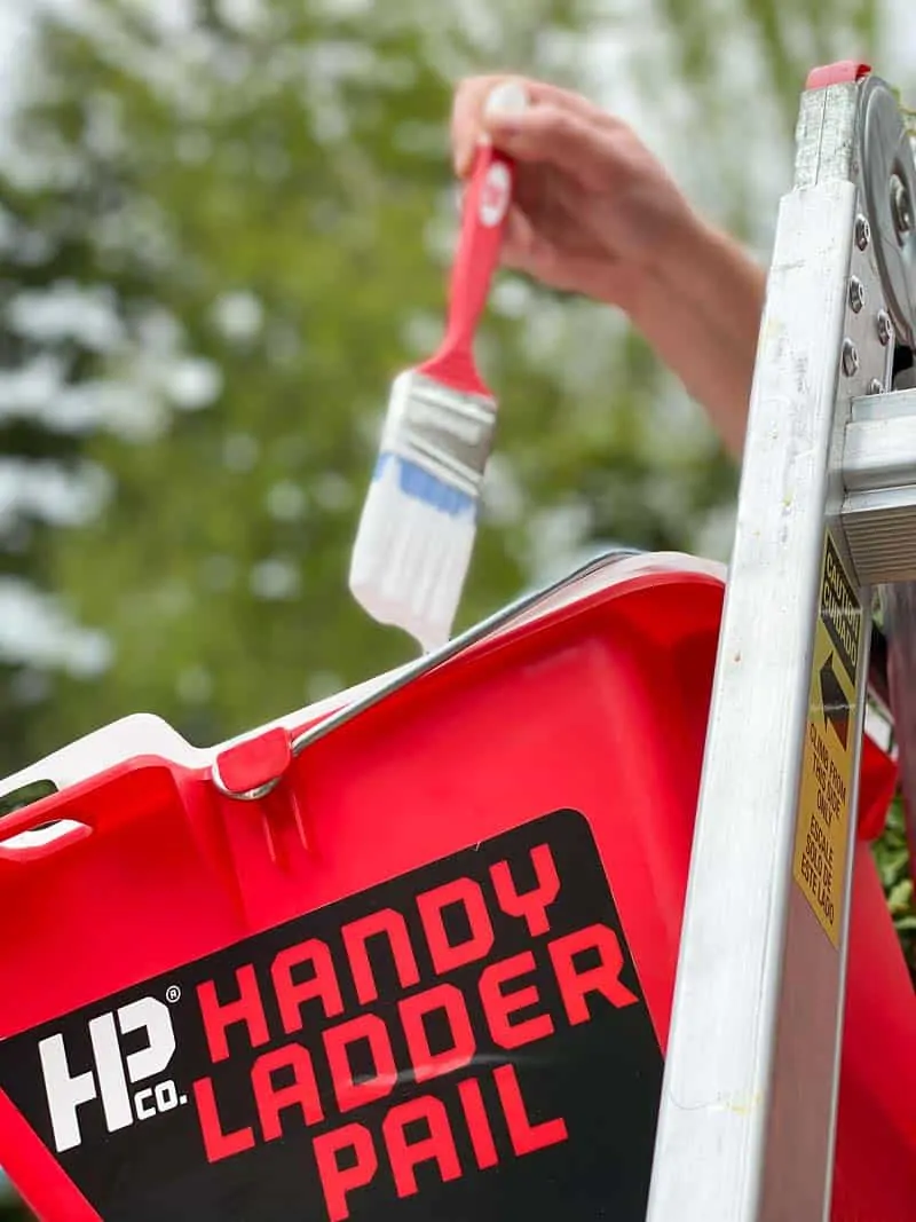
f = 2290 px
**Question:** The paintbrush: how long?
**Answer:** 256mm

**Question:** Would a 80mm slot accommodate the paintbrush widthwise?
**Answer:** yes

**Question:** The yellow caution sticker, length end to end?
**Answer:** 128mm

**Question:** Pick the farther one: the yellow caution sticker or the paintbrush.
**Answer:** the paintbrush

